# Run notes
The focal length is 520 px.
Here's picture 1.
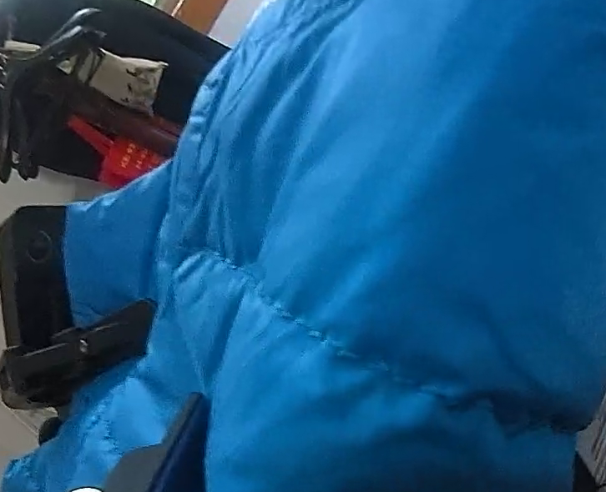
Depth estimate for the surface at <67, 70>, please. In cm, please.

112.0 cm

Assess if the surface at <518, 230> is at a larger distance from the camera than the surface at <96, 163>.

nope

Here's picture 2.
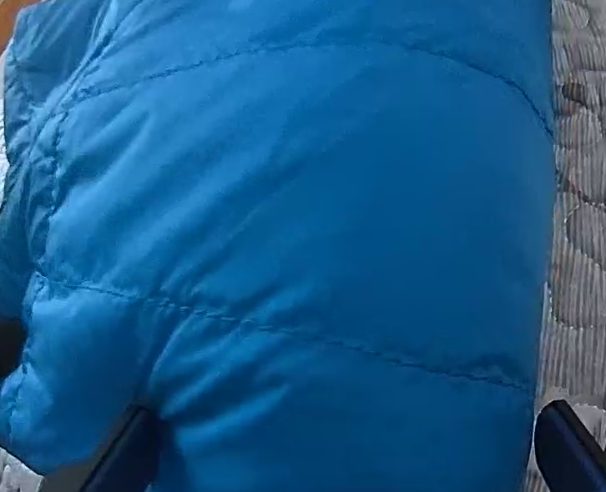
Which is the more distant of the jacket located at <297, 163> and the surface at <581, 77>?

the surface at <581, 77>

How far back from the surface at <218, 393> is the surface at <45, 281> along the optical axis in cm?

4.7 cm

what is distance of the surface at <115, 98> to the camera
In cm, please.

14.3 cm

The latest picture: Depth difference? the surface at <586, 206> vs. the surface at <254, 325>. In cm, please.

5.8 cm

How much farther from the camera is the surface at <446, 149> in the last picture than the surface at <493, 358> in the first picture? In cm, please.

2.9 cm

